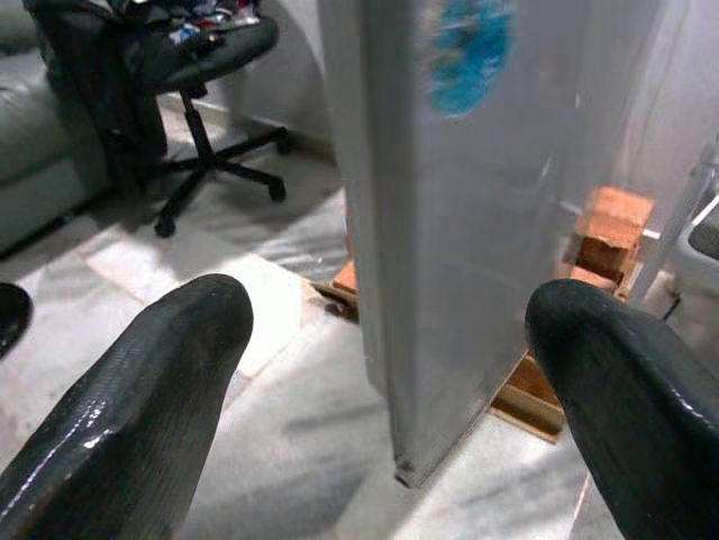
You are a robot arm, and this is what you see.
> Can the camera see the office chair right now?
Yes.
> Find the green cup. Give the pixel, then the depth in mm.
Not in the image.
